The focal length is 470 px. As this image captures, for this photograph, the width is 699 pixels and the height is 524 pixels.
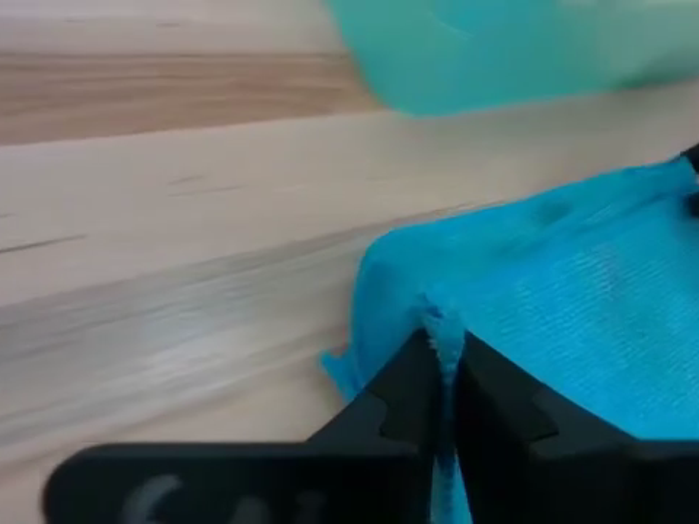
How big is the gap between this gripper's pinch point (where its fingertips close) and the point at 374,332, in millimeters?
21

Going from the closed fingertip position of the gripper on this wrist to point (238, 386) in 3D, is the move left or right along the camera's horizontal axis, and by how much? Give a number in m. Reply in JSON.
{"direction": "left", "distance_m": 0.049}

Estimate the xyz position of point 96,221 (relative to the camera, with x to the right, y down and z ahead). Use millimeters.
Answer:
(-66, -10, 130)

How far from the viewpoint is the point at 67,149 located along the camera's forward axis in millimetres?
135

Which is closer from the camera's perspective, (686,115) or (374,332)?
(374,332)

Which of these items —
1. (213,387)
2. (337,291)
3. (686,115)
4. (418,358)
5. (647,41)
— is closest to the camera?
(418,358)

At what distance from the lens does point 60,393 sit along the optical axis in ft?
0.368

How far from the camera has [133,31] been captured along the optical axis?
156 mm

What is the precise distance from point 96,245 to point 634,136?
0.233m

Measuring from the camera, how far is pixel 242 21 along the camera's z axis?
0.172 meters

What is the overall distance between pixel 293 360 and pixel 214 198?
5.3 cm

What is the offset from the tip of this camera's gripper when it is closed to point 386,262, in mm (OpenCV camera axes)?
(-9, -20, 29)

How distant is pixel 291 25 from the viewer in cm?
17.8

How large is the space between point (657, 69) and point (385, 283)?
0.706 ft

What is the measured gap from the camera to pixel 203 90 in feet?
0.510

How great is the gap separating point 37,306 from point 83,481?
9.6 cm

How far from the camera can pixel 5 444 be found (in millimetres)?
106

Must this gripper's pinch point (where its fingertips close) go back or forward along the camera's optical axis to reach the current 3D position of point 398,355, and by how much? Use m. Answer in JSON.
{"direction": "back", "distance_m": 0.020}

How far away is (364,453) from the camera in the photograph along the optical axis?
3.5 centimetres

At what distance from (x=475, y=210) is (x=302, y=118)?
2.73 inches

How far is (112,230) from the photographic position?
13.0 cm

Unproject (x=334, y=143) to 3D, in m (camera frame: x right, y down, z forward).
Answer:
(-0.005, -0.041, 0.163)

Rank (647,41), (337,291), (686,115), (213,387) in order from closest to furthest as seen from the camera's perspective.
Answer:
(213,387), (337,291), (647,41), (686,115)

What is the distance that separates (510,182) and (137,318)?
0.138 meters

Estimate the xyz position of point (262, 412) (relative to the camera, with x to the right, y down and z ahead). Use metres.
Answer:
(-0.022, 0.039, 0.122)

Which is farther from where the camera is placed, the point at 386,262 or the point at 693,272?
the point at 693,272

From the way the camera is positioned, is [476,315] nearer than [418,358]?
No
